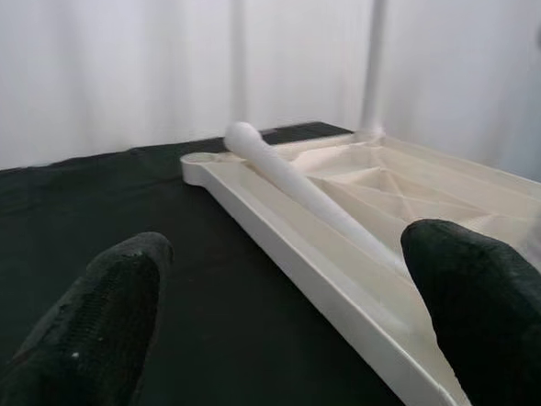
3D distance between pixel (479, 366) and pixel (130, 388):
0.066 m
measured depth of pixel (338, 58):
0.837 m
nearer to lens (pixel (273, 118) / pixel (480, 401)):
pixel (480, 401)
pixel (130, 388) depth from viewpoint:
0.071 m
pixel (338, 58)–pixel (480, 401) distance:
0.853 m
